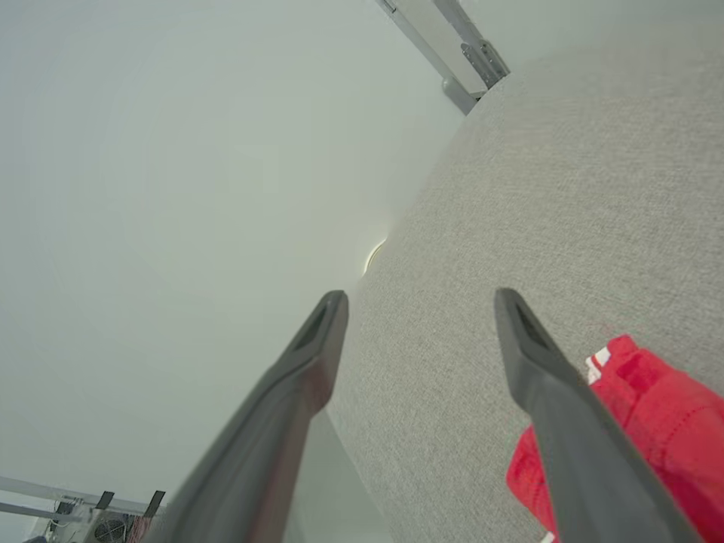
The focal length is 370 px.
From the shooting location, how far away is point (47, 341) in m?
0.609

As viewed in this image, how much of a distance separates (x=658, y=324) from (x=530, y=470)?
110 mm

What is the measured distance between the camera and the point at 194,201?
0.621 meters

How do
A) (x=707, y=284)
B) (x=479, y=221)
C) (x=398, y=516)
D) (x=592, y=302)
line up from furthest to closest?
(x=479, y=221) → (x=398, y=516) → (x=592, y=302) → (x=707, y=284)

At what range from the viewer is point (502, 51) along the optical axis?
0.794 meters

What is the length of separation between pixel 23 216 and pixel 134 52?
0.276 m

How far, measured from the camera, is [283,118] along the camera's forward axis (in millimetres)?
643

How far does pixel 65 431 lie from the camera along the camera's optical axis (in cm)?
65.4

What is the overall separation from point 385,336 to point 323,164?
0.408m

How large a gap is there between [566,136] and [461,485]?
1.026 feet

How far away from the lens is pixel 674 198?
0.711ft

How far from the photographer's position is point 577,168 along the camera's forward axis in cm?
29.5

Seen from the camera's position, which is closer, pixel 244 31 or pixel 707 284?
pixel 707 284

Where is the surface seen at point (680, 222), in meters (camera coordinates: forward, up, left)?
(0.207, 0.031, -0.200)

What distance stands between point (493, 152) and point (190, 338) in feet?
1.873

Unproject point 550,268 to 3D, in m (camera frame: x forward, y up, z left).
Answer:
(0.267, 0.003, -0.143)

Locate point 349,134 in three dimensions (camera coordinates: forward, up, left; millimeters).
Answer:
(698, 257, 20)

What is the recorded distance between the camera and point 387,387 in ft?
1.174

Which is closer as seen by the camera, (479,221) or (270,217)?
(479,221)

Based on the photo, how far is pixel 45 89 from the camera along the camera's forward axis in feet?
1.722

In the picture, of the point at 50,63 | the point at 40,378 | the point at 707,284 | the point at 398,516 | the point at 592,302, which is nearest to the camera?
the point at 707,284

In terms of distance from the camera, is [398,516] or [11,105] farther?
[11,105]

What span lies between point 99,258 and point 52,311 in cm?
10.8
